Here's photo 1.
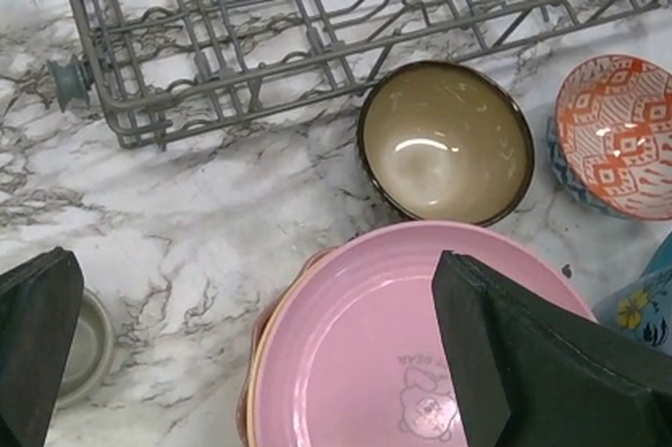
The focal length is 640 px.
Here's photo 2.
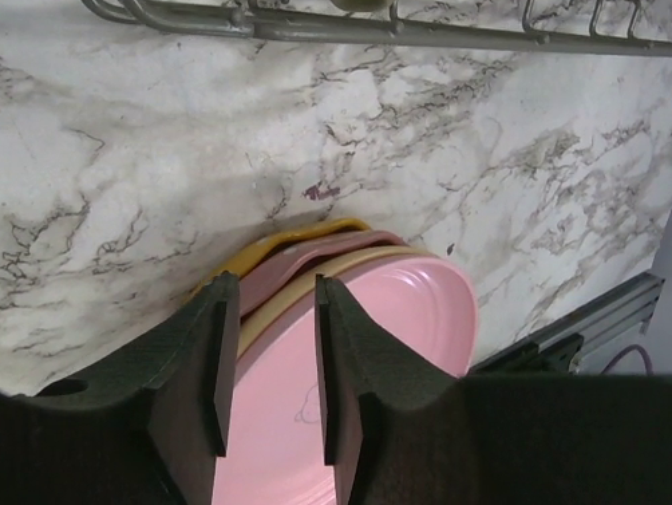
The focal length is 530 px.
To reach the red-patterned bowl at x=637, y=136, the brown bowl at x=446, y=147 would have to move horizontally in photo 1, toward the right.
